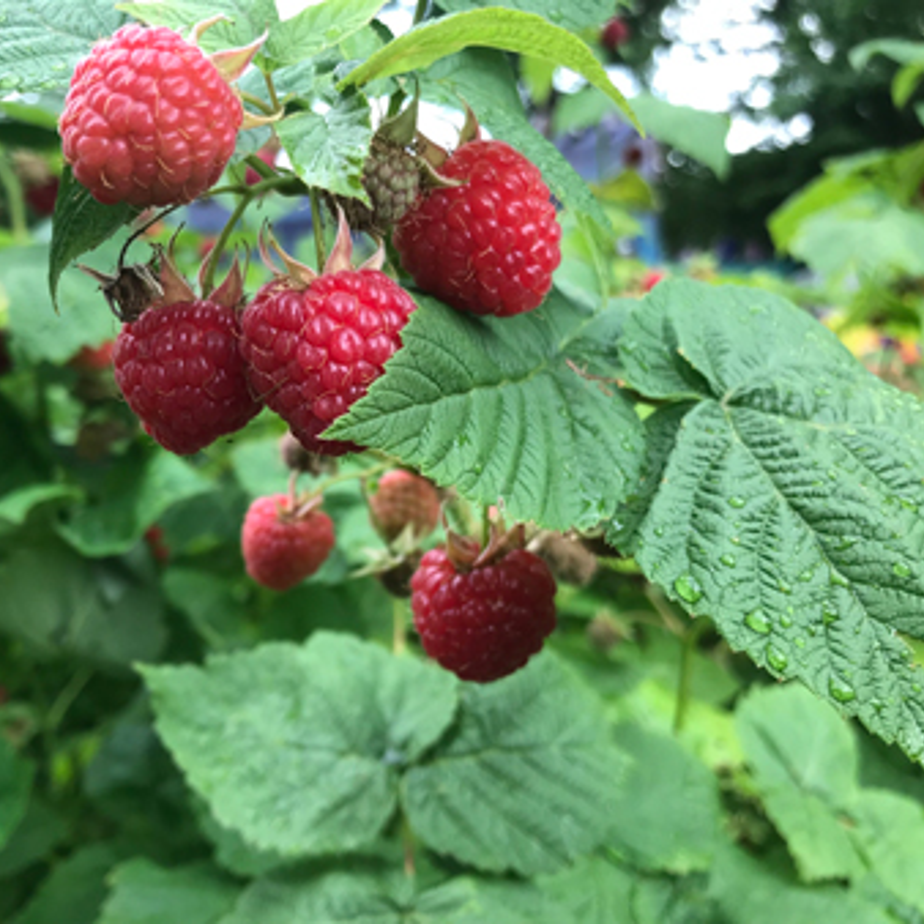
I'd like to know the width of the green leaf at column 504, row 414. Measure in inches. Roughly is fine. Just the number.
1
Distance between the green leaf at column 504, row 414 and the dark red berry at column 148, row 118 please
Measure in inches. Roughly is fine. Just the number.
2
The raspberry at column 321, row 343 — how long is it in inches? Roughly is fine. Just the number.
1
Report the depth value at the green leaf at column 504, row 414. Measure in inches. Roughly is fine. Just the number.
6
